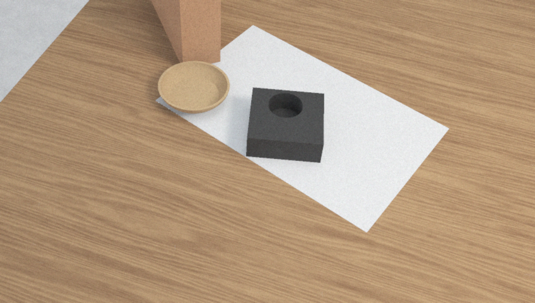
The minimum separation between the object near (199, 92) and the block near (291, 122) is 0.03 m.
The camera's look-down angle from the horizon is 49°.
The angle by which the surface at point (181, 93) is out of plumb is 90°.
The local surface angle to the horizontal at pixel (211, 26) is 90°.
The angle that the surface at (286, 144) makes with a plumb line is 2°.
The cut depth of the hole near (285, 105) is 0.03 m.
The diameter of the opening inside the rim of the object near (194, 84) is 0.09 m.
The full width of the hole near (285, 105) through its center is 0.04 m.
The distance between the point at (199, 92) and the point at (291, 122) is 0.15 m.
